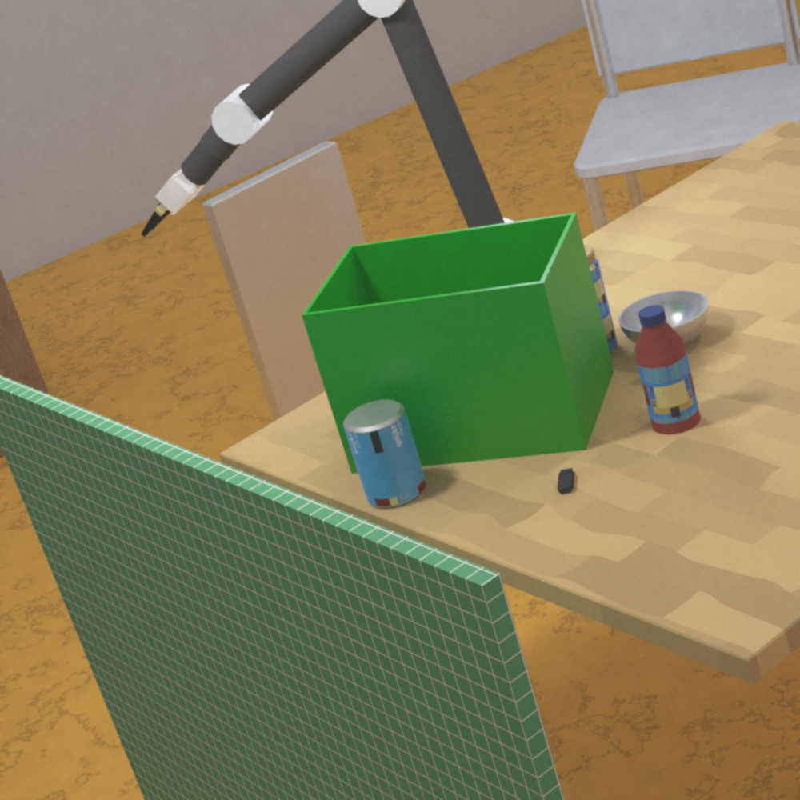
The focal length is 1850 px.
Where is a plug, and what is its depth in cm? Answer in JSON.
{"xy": [566, 481], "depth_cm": 210.6}
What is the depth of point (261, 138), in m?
5.646
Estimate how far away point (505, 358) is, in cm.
214.9
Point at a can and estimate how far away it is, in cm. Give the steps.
Pixel: (385, 454)
Edge pixels: (369, 403), (400, 505)
Size in the image = sqrt((400 - 369)**2 + (505 - 403)**2) = 107 px
Actual size ~ 12.6 cm
Depth = focal length * actual size / size in the image = 1850 * 12.6 / 107 = 217.9 cm
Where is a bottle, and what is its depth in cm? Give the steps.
Pixel: (665, 374)
Edge pixels: (649, 305), (679, 432)
Size in the image = sqrt((679 - 649)**2 + (432 - 305)**2) = 130 px
Actual size ~ 15.5 cm
Depth = focal length * actual size / size in the image = 1850 * 15.5 / 130 = 220.6 cm
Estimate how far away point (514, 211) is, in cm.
476.3
